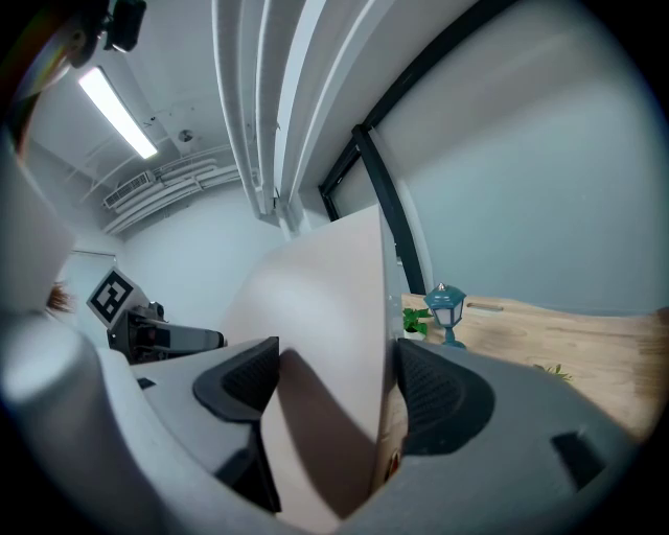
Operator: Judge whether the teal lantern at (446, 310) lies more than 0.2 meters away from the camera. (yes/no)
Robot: Yes
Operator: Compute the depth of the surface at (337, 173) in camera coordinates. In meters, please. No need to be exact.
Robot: 1.3 meters
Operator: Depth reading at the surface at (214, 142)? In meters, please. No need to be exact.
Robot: 1.7 meters
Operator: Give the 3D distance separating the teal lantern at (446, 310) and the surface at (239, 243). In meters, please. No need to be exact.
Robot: 2.7 meters
